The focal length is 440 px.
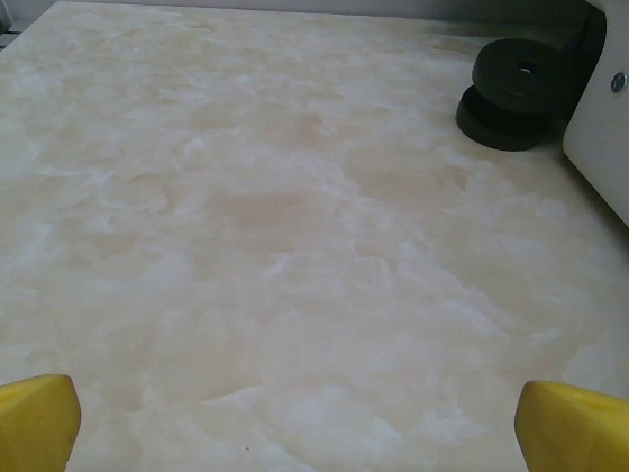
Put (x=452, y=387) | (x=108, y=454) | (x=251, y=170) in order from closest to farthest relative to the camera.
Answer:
(x=108, y=454), (x=452, y=387), (x=251, y=170)

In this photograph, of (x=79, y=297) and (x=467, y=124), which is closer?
(x=79, y=297)

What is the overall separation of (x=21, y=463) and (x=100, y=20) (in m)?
0.403

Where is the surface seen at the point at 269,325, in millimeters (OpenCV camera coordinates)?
(-19, 37, 182)

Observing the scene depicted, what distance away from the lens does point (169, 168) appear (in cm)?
24.8

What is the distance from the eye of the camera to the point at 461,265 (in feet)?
0.695

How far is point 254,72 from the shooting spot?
1.079 feet

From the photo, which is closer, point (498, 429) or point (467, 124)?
point (498, 429)

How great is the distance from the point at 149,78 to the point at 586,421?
32.5cm

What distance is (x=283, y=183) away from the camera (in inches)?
9.63

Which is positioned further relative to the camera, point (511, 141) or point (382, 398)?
point (511, 141)

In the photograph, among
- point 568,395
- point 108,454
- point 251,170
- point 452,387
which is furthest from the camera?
point 251,170

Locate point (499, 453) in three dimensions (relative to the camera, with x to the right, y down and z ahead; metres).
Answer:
(0.064, 0.075, 0.154)

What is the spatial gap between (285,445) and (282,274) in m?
0.075

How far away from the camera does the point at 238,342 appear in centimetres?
17.6

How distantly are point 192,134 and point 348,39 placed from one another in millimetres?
181

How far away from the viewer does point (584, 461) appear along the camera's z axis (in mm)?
76

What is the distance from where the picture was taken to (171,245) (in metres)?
0.208

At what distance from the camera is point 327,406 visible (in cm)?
16.1

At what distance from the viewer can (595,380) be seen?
17.6cm

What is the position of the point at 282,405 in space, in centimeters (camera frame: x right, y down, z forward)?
(-1.2, 6.1, 15.9)

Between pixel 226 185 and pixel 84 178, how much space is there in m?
0.079

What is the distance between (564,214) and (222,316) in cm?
18.7
